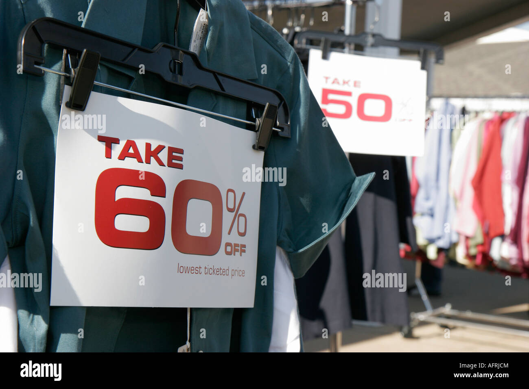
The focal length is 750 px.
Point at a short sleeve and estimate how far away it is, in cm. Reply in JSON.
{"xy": [311, 176], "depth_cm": 106.1}
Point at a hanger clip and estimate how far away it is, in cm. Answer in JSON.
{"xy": [84, 80], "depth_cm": 83.9}
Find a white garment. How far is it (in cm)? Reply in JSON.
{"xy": [284, 308], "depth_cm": 102.6}
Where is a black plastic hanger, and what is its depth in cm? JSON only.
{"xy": [153, 64], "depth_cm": 91.2}
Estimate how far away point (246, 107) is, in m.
1.023
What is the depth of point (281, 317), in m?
1.023
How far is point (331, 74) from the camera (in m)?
1.452
